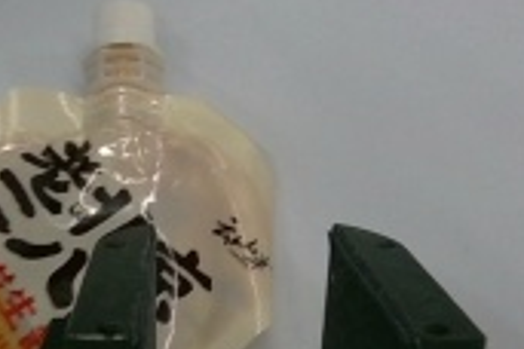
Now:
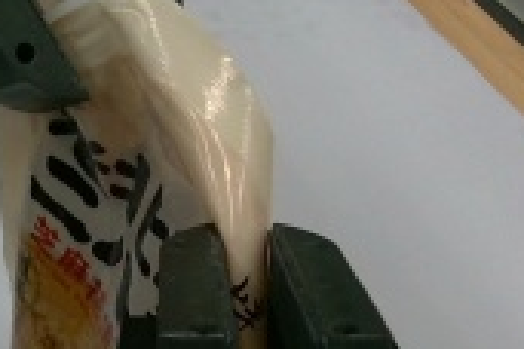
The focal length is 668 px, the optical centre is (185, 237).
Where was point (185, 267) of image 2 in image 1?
on the gripper
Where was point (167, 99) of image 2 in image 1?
moved
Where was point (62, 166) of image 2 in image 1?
moved
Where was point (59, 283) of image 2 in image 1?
moved
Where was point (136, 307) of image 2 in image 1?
moved
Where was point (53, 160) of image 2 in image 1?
moved
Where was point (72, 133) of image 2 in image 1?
moved
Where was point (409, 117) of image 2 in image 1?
out of view
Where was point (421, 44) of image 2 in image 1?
out of view
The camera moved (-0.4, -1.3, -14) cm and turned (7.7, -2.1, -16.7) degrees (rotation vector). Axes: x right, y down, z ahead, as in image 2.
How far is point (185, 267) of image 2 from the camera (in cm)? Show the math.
Match in image 1: it moves with the camera, so can't triangulate
Estimated depth ≈ 8.5 cm
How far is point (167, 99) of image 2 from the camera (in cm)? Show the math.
Match in image 1: it moved, so can't triangulate
Estimated depth ≈ 9.0 cm
